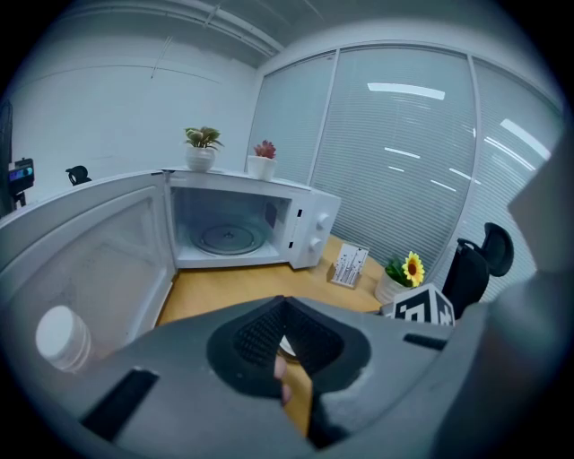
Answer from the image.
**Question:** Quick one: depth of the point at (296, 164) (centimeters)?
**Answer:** Its depth is about 118.9 cm.

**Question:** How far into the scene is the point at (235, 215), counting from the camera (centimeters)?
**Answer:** Depth: 55.6 cm.

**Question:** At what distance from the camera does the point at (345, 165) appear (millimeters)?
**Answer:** Somewhere near 891 mm.

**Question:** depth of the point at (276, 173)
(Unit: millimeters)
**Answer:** It's 1383 mm away.

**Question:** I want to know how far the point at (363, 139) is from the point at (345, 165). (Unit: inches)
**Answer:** Looks like 9.0 in.

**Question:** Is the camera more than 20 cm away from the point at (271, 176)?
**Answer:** yes

